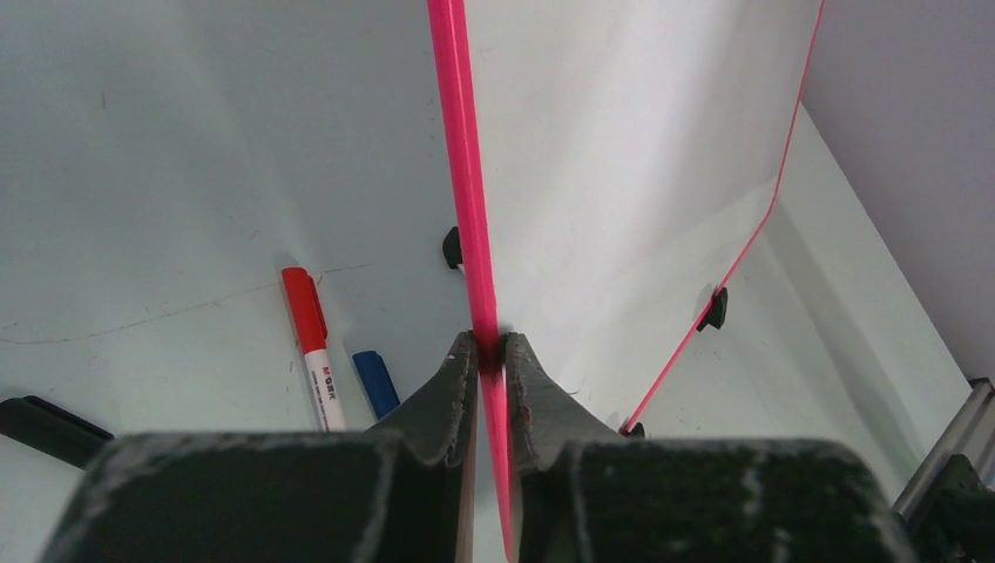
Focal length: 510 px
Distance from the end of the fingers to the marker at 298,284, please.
13.3 centimetres
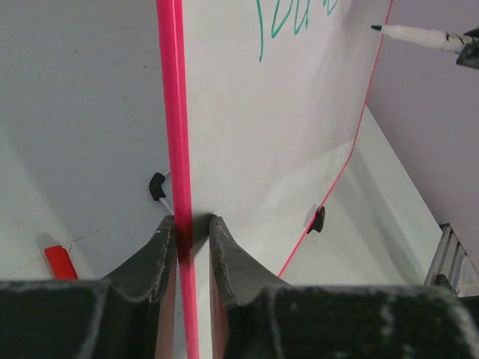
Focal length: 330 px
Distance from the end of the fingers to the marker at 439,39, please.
20.0 centimetres
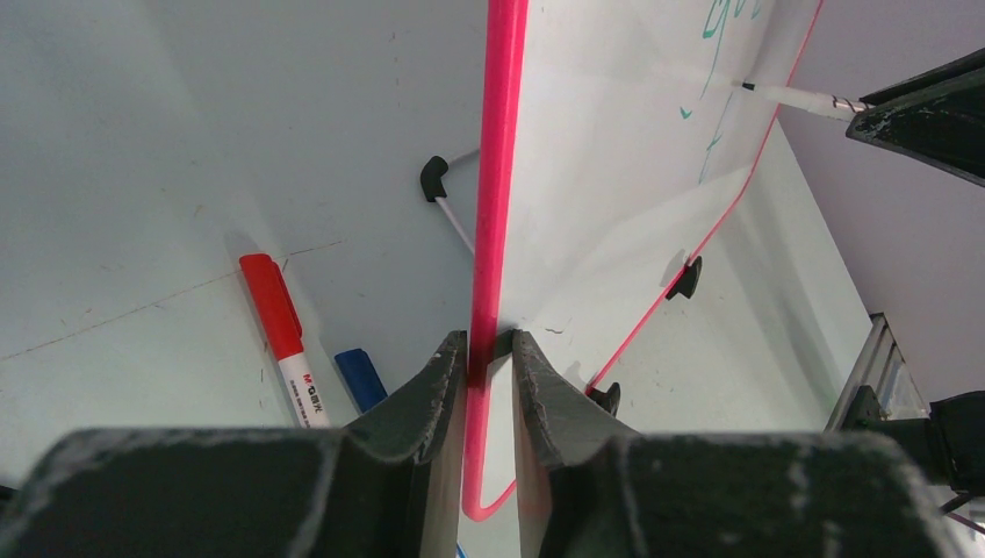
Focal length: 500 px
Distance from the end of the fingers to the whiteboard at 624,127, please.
7.7 centimetres
